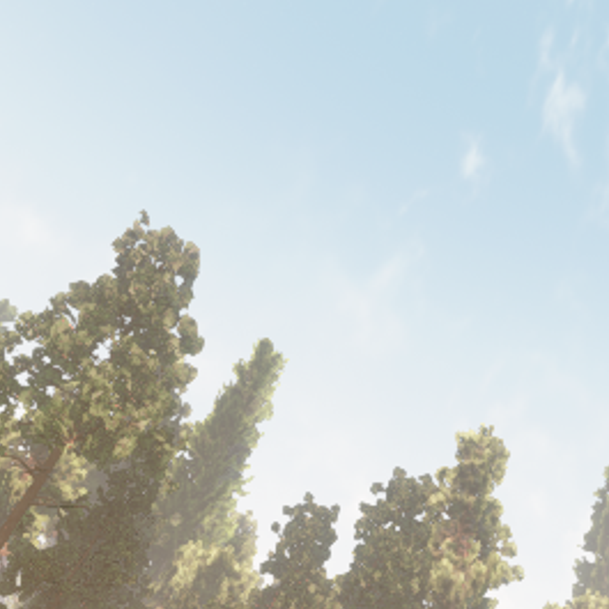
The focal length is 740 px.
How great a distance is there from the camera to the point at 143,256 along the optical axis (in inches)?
3273

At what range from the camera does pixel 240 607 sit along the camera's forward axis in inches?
3127

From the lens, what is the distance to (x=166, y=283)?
3127 inches

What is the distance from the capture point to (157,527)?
272ft

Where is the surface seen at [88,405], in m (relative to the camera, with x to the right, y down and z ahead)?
(-18.46, 9.67, 70.96)

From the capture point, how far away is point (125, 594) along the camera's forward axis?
77.6m

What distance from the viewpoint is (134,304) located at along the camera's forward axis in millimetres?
79720

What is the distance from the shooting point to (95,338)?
78.5 m

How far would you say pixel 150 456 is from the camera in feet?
244

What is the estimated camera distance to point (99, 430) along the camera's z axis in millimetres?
73505

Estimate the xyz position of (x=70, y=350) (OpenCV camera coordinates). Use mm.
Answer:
(-21105, 4976, 75477)

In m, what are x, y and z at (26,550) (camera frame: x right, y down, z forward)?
(-23.01, 21.74, 68.03)
